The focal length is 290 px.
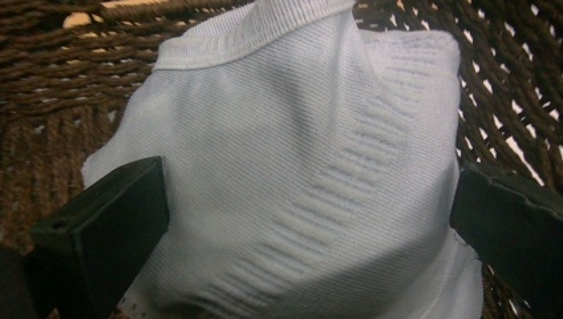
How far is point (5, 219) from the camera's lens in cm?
15.9

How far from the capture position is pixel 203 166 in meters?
0.088

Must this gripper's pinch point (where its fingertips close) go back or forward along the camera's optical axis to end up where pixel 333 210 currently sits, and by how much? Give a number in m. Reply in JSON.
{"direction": "back", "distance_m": 0.032}

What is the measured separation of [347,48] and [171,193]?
0.229ft

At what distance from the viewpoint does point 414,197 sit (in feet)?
0.273

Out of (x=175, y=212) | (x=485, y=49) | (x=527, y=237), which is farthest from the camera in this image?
(x=485, y=49)

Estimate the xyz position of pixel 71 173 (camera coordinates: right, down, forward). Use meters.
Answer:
(-0.127, 0.008, 0.172)

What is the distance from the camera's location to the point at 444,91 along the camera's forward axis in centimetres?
9.3

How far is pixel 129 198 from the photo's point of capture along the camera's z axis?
71mm

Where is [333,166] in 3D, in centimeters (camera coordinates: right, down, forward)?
(1.5, 0.2, 8.2)

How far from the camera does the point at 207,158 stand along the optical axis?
0.288ft

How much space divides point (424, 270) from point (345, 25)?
7.9 cm

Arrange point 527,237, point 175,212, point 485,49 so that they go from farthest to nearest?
1. point 485,49
2. point 175,212
3. point 527,237

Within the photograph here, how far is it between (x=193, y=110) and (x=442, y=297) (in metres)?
0.101

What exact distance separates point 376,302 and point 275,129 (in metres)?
0.059

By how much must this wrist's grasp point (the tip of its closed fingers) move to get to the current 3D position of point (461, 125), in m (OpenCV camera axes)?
(0.080, -0.025, 0.029)

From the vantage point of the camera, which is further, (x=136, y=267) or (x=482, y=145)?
(x=482, y=145)

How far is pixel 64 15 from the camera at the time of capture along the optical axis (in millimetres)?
139

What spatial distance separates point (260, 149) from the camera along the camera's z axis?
8.4 cm

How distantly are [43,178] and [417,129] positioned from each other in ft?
0.662

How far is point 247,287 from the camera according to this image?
0.268 ft

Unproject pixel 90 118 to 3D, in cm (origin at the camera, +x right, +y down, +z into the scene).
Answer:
(-12.4, -2.7, 18.7)

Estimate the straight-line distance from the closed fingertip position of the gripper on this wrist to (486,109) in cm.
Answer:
8.9

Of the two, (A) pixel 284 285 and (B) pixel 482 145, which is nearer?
(A) pixel 284 285

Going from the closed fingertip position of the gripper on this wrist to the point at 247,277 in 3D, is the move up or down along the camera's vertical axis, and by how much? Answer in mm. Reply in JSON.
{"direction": "down", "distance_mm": 26}

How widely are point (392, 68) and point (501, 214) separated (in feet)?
0.170

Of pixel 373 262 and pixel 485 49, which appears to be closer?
pixel 373 262
